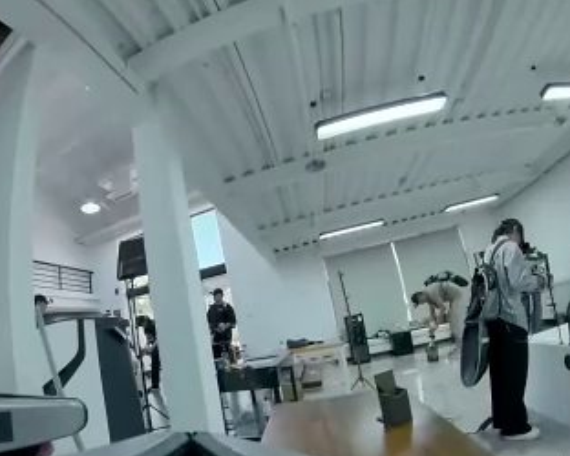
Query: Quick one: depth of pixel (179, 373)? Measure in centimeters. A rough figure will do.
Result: Around 118 cm
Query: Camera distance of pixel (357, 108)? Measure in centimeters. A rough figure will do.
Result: Around 269 cm
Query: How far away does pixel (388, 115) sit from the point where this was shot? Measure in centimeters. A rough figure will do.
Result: Around 230 cm
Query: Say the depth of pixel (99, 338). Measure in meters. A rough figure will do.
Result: Around 1.07 m
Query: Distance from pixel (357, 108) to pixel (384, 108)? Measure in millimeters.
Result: Around 498 mm
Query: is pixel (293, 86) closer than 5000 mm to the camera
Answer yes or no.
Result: Yes
